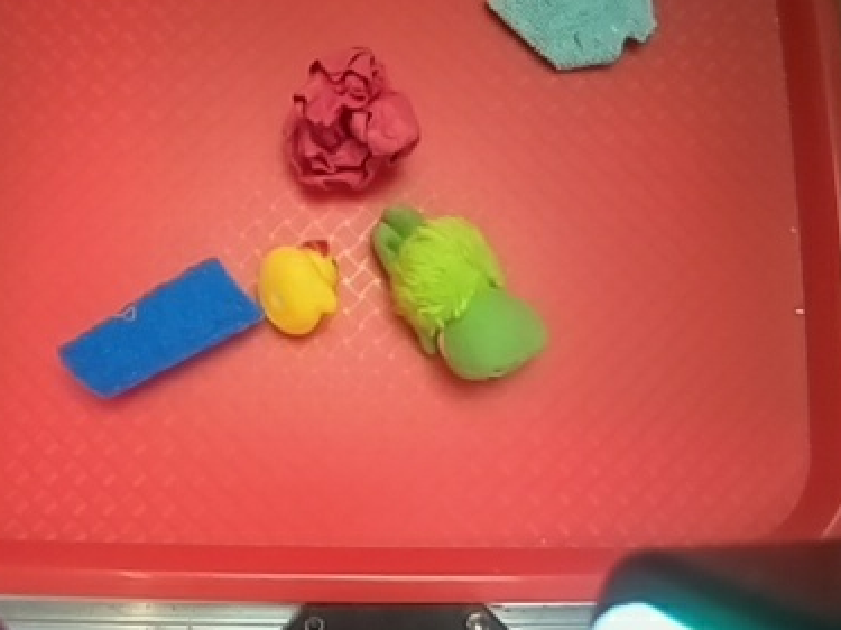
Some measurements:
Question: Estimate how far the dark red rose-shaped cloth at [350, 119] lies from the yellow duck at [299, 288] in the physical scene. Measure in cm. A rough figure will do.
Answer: About 6 centimeters.

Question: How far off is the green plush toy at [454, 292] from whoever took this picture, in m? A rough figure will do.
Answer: About 0.27 meters.

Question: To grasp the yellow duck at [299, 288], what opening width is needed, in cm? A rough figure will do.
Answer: About 3 centimeters.

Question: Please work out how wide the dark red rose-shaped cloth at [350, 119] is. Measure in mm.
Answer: About 49 millimeters.

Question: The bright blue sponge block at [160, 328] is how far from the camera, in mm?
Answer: About 276 millimeters.

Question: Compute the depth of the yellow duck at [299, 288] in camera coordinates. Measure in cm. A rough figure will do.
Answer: About 28 centimeters.

